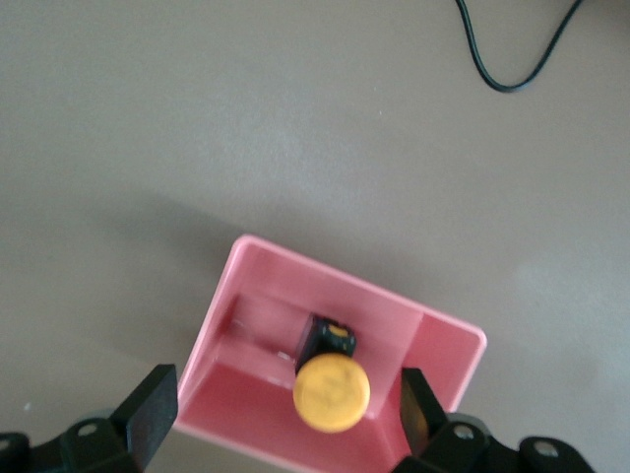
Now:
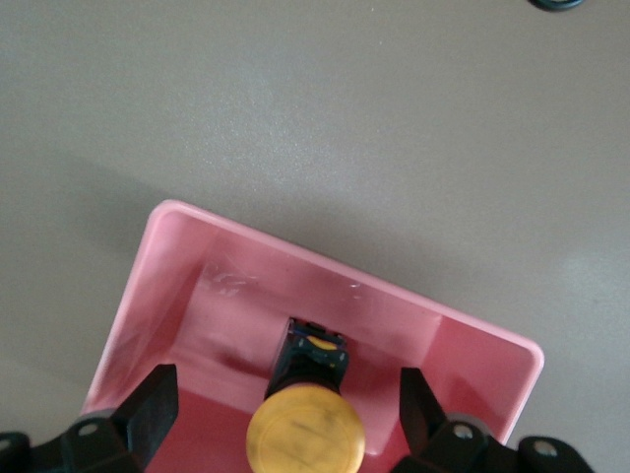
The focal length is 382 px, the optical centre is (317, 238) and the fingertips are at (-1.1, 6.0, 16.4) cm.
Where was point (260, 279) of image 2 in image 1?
[290, 286]
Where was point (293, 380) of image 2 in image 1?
[322, 353]
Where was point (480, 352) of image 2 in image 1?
[448, 338]
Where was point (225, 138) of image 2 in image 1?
[266, 180]
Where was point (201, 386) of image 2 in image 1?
[244, 365]
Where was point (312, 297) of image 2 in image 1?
[328, 298]
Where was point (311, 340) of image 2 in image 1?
[331, 329]
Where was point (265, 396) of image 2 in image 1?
[297, 367]
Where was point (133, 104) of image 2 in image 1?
[198, 155]
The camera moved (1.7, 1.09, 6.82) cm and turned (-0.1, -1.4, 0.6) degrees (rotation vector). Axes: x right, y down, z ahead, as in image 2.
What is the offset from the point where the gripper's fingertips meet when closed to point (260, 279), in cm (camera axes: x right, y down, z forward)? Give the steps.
In image 1: (290, 286)
Lens distortion: small
Corrected for the turn = (290, 286) rotated by (0.1, 1.4, -0.6) degrees = (300, 285)
Parallax in x = 300 − 260 = 40 px
Pixels from centre = 300 − 317 = -17 px
Depth = (focal length × move right − pixels from centre × move ahead) / parallax = (382 × 1.7 − (-17) × 6.82) / 40 = (649.4 − (-115.94)) / 40 = 765.34 / 40 = 19.1 cm
Right of the camera = (x − centre x) × depth / focal length = (260 − 317) × 19.1 / 382 = -2.9 cm
Down from the camera = (y − centre y) × depth / focal length = (279 − 238) × 19.1 / 382 = 2.1 cm
From the fingertips = (right, down, depth) − fingertips = (-2.9, 2.1, 19.1) − (-1.1, 6.0, 16.4) = (-1.8, -3.9, 2.7) cm
Between the fingers? no
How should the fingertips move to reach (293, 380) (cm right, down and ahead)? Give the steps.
In image 1: (322, 353)
Lens distortion: small
Corrected for the turn = (322, 353) rotated by (0.1, 1.4, -0.6) degrees = (333, 352)
Parallax in x = 333 − 293 = 40 px
Pixels from centre = 333 − 317 = 16 px
Depth = (focal length × move right − pixels from centre × move ahead) / parallax = (382 × 1.7 − 16 × 6.82) / 40 = (649.4 − 109.12) / 40 = 540.28 / 40 = 13.5 cm
Right of the camera = (x − centre x) × depth / focal length = (293 − 317) × 13.5 / 382 = -0.8 cm
Down from the camera = (y − centre y) × depth / focal length = (380 − 238) × 13.5 / 382 = 5.0 cm
From the fingertips = (right, down, depth) − fingertips = (-0.8, 5.0, 13.5) − (-1.1, 6.0, 16.4) = (0.3, -1.0, -2.9) cm
Between the fingers? maybe
